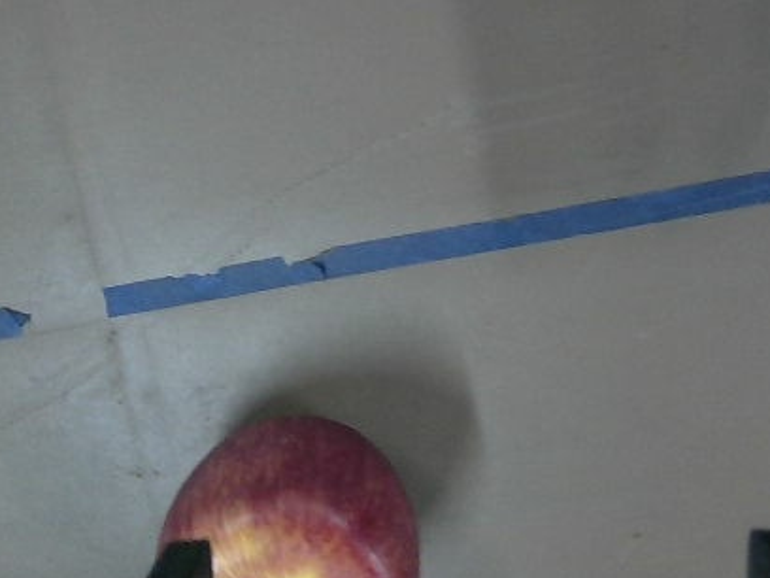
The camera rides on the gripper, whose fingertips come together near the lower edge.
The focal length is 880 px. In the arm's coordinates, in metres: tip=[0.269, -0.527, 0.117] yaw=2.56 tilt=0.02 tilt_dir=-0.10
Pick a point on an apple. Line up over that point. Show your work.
Apple: at (299, 503)
Going straight down, the gripper lands at: (455, 370)
Offset right in the image ≈ -0.043 m
Offset up in the image ≈ -0.019 m
Image right, in the arm's axes = (cos(yaw), sin(yaw)) = (cos(2.56), sin(2.56)) = (-0.836, 0.549)
Image up, in the arm's axes = (-sin(yaw), cos(yaw)) = (-0.549, -0.836)
Move = offset right × image right + offset up × image up = -0.043 × (-0.836, 0.549) + (-0.019) × (-0.549, -0.836) = (0.046, -0.008) m
Target = tip + move = (0.269, -0.527) + (0.046, -0.008) = (0.315, -0.535) m
Distance to move = √(0.046² + (-0.008)²) = 0.047 m
Lined up before the move (within 0.02 m)? 0.047 ≥ 0.02, so no
